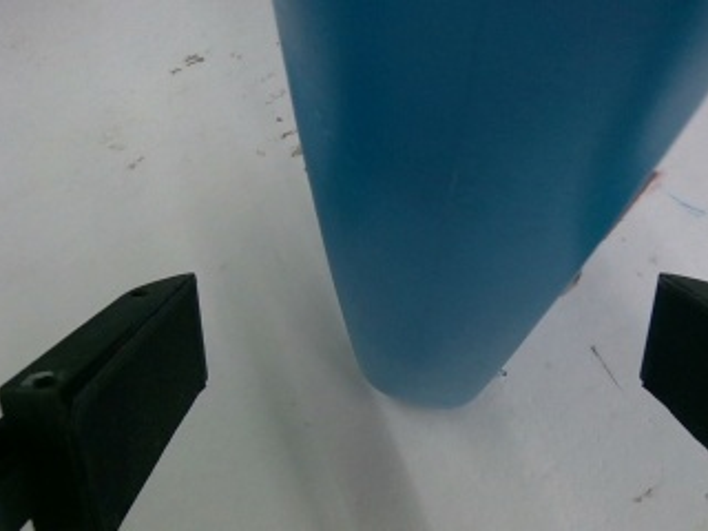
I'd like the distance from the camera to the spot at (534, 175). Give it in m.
0.063 m
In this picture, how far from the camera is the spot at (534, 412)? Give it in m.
0.152 m
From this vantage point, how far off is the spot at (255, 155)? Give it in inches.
7.9 in
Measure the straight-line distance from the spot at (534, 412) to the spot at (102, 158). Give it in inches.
7.7 in
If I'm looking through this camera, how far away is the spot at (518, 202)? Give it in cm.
6.7 cm
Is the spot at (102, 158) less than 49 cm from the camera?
yes
